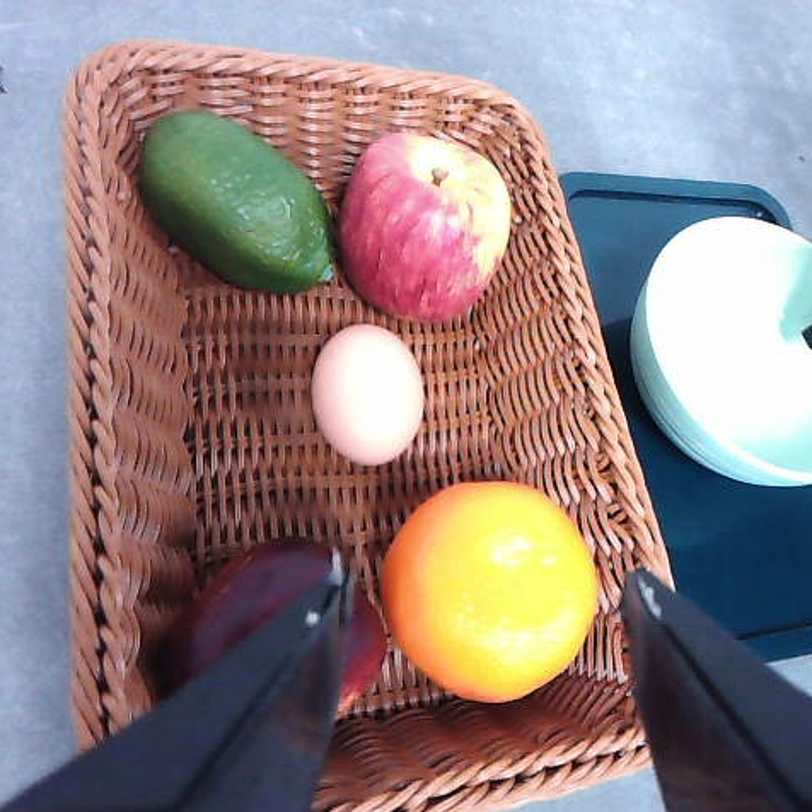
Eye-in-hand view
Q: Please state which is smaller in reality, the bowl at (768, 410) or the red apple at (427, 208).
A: The red apple.
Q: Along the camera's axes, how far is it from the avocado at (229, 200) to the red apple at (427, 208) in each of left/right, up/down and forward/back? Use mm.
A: 74 millimeters right / 2 millimeters down / 4 millimeters forward.
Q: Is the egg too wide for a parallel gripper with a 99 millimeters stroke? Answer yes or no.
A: No.
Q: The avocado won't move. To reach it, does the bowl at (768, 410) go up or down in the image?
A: Up.
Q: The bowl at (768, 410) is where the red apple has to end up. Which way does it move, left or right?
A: Right.
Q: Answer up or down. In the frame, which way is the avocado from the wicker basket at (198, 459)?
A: Up.
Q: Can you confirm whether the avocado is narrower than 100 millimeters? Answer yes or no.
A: Yes.
